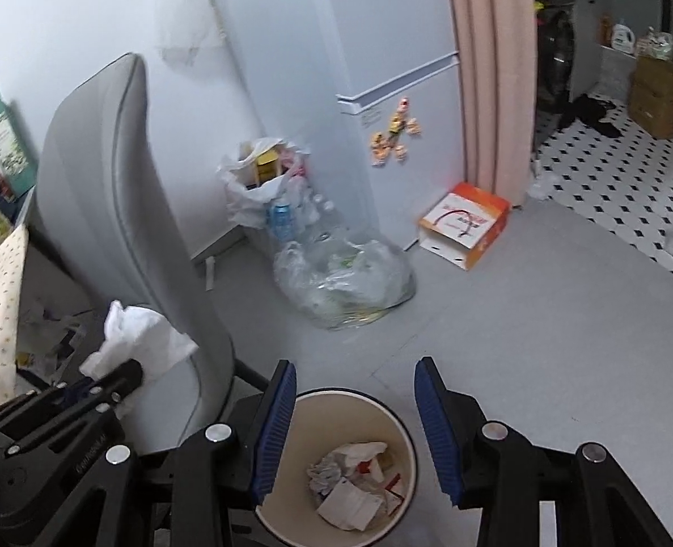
* **depth order pixel (477, 348) vs pixel (211, 135) - farther:** pixel (211, 135)
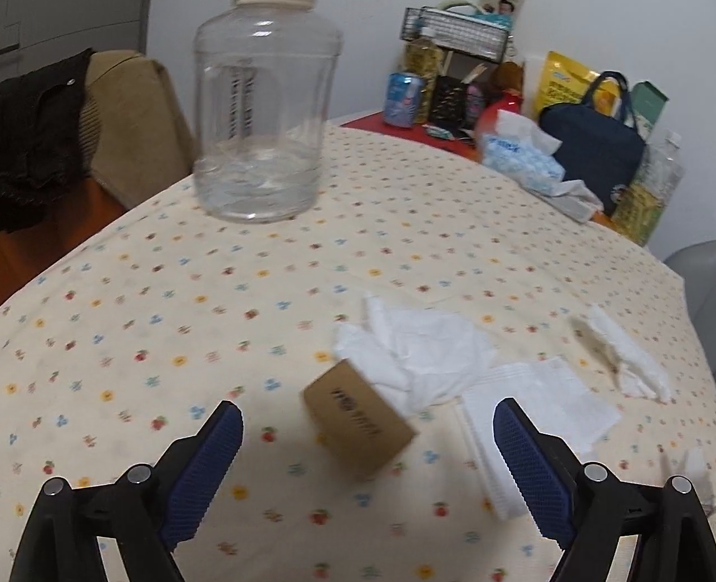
* **depth order pixel (259, 417) vs pixel (249, 71) - farther:** pixel (249, 71)
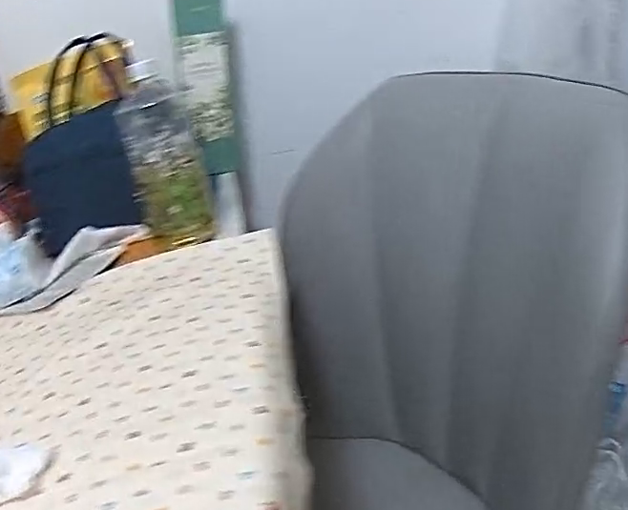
* **depth order pixel (332, 232) vs pixel (264, 361) - farther:** pixel (332, 232)
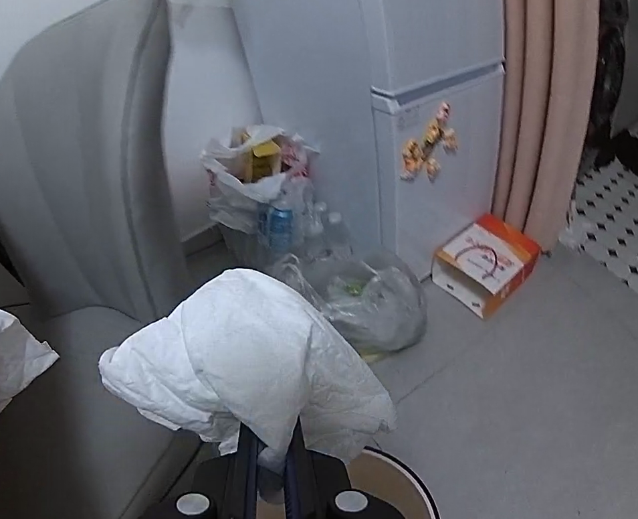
* **depth order pixel (95, 302) vs pixel (17, 114) - farther:** pixel (95, 302)
